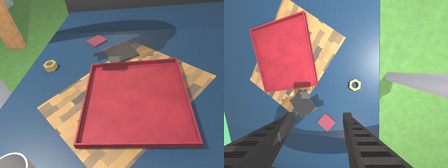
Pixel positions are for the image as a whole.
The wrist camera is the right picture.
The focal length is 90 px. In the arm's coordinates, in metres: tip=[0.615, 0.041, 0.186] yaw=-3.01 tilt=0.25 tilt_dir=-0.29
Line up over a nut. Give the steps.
Nut: at (355, 88)
Spot straight below the gripper: (345, 82)
Gap right in the picture ≈ 0.036 m
Gap up in the picture ≈ -0.018 m
Picture right, in the arm's axes = (cos(yaw), sin(yaw)) = (cos(-3.01), sin(-3.01)) = (-0.991, -0.131)
Picture up, in the arm's axes = (-sin(yaw), cos(yaw)) = (0.131, -0.991)
Move = gap right × picture right + gap up × picture up = 0.036 × (-0.991, -0.131) + (-0.018) × (0.131, -0.991) = (-0.038, 0.013) m
Target = tip + move = (0.615, 0.041) + (-0.038, 0.013) = (0.577, 0.054) m
Distance to move = √((-0.038)² + 0.013²) = 0.040 m
Already lined up (within 0.02 m)? 0.040 ≥ 0.02, so no
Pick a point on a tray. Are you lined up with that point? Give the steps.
Tray: at (285, 53)
Spot straight below the gripper: (345, 82)
Gap right in the picture ≈ -0.265 m
Gap up in the picture ≈ 0.112 m
Picture right, in the arm's axes = (cos(yaw), sin(yaw)) = (cos(-3.01), sin(-3.01)) = (-0.991, -0.131)
Picture up, in the arm's axes = (-sin(yaw), cos(yaw)) = (0.131, -0.991)
Move = gap right × picture right + gap up × picture up = -0.265 × (-0.991, -0.131) + 0.112 × (0.131, -0.991) = (0.277, -0.076) m
Target = tip + move = (0.615, 0.041) + (0.277, -0.076) = (0.892, -0.035) m
Distance to move = √(0.277² + (-0.076)²) = 0.287 m
Lined up (within 0.02 m)? 0.287 ≥ 0.02, so no
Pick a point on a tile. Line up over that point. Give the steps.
Tile: at (326, 122)
Spot straight below the gripper: (345, 82)
Gap right in the picture ≈ -0.076 m
Gap up in the picture ≈ -0.177 m
Picture right, in the arm's axes = (cos(yaw), sin(yaw)) = (cos(-3.01), sin(-3.01)) = (-0.991, -0.131)
Picture up, in the arm's axes = (-sin(yaw), cos(yaw)) = (0.131, -0.991)
Move = gap right × picture right + gap up × picture up = -0.076 × (-0.991, -0.131) + (-0.177) × (0.131, -0.991) = (0.052, 0.185) m
Target = tip + move = (0.615, 0.041) + (0.052, 0.185) = (0.667, 0.226) m
Distance to move = √(0.052² + 0.185²) = 0.192 m
Already lined up (within 0.02 m)? 0.192 ≥ 0.02, so no
